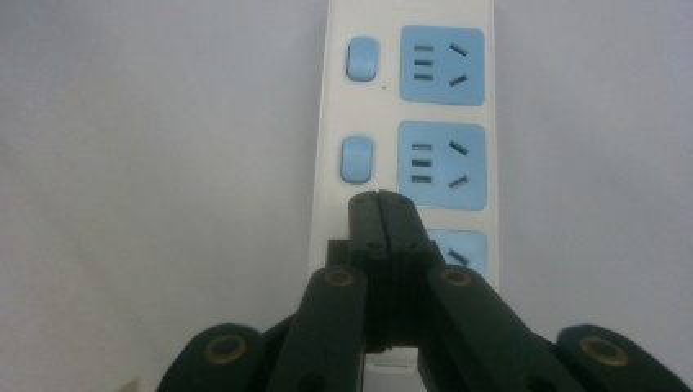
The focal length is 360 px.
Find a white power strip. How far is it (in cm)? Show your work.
Position in the image: (407, 136)
Opposite edges: (319, 143), (496, 143)
Size in the image = 496 - 319 = 177 px
Actual size ≈ 7.0 cm
Depth = focal length × actual size / size in the image = 360 × 7.0 / 177 = 14.2 cm
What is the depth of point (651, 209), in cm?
16.6
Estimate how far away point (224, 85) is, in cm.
17.4
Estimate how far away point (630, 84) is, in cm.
17.7
